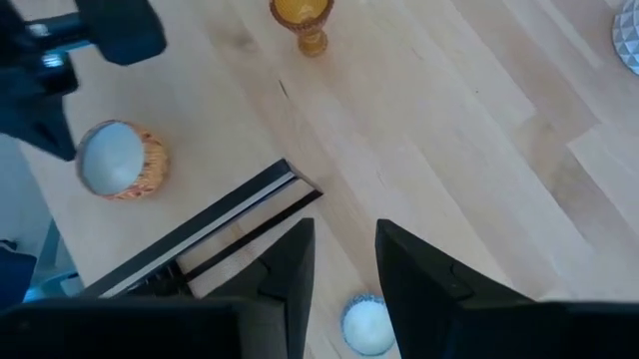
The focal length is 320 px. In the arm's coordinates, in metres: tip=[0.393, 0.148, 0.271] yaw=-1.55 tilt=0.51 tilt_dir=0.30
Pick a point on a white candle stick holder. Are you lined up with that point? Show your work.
White candle stick holder: at (368, 326)
Going straight down, the gripper lands at: (363, 224)
Offset right in the image ≈ 0.005 m
Offset up in the image ≈ -0.107 m
Image right, in the arm's axes = (cos(yaw), sin(yaw)) = (cos(-1.55), sin(-1.55)) = (0.021, -1.000)
Image up, in the arm's axes = (-sin(yaw), cos(yaw)) = (1.000, 0.021)
Move = offset right × image right + offset up × image up = 0.005 × (0.021, -1.000) + (-0.107) × (1.000, 0.021) = (-0.107, -0.007) m
Target = tip + move = (0.393, 0.148) + (-0.107, -0.007) = (0.286, 0.141) m
Distance to move = √((-0.107)² + (-0.007)²) = 0.107 m
Lined up (within 0.02 m)? 0.107 ≥ 0.02, so no
